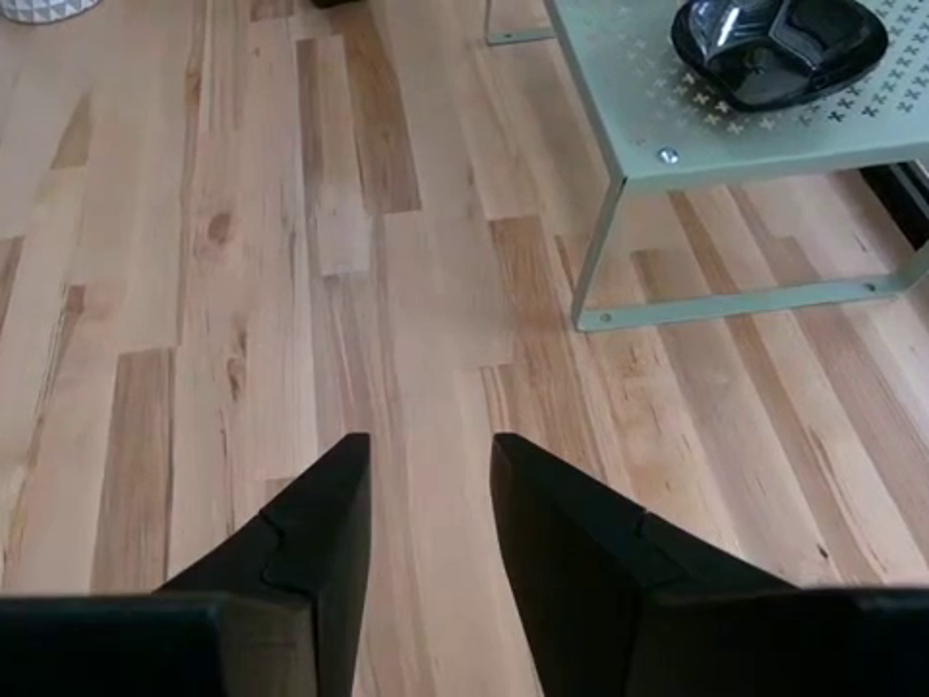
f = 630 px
Forward distance along the approach axis, fingertips to the round plate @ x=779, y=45? [cm] about 22.5 cm
How far sideways must you move the gripper to be aligned with the round plate? [cm] right by 17.4 cm
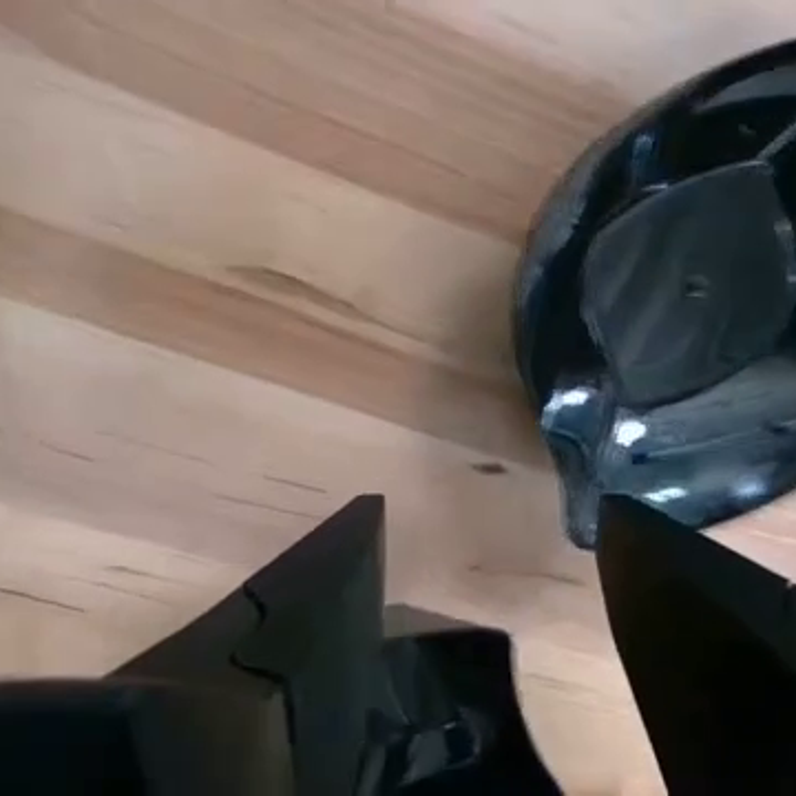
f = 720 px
Forward distance along the approach axis, fingertips to the glossy black wavy-edged plate @ x=735, y=290? [cm] about 4.9 cm
How far sideways must you move the gripper to be aligned with the glossy black wavy-edged plate @ x=735, y=290? [cm] right by 5.1 cm
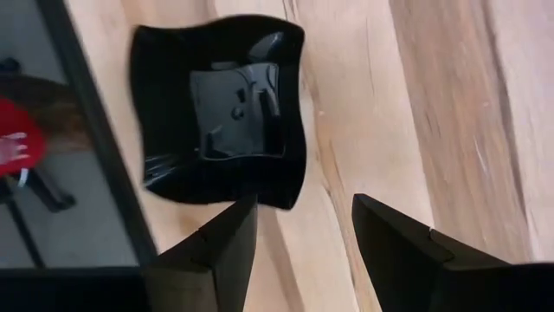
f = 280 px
Forward distance along the approach axis, fingertips to the wavy-edged black plate @ x=221, y=113? [cm] about 4.2 cm
How far sideways must you move the gripper to be aligned with the wavy-edged black plate @ x=221, y=113? [cm] left by 4.1 cm
